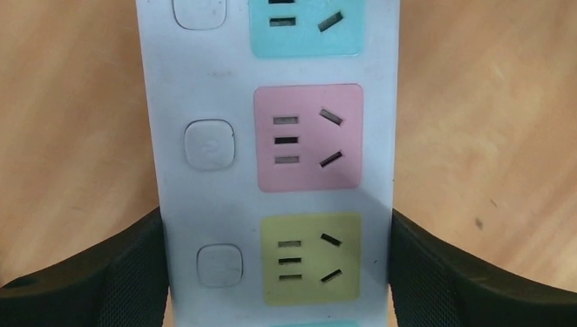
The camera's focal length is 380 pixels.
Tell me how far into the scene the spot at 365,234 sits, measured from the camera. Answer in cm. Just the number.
12.1
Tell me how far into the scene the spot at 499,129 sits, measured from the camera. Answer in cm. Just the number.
15.9
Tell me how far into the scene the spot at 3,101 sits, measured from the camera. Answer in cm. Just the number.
13.7
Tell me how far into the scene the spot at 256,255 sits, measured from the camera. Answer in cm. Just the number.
11.9
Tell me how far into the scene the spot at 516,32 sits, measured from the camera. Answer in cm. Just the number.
14.9
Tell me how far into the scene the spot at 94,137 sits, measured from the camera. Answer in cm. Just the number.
14.3
